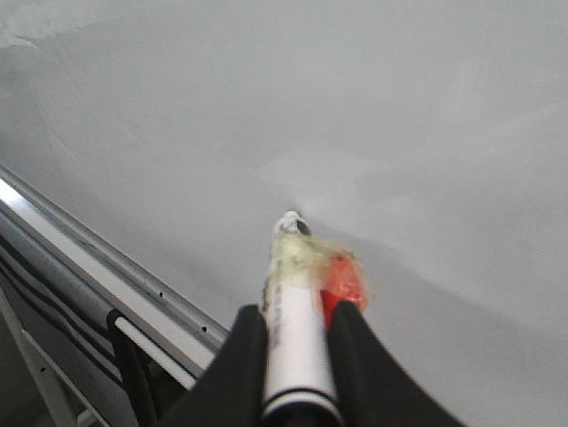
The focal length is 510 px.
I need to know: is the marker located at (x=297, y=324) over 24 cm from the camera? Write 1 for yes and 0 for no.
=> 0
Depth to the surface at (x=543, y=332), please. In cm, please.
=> Around 16.7 cm.
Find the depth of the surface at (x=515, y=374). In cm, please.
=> Depth: 18.3 cm.
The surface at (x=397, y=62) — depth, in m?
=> The depth is 0.161 m.
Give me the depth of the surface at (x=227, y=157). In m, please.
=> About 0.247 m.
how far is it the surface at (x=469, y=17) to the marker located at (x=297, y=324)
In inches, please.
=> approx 3.9 in
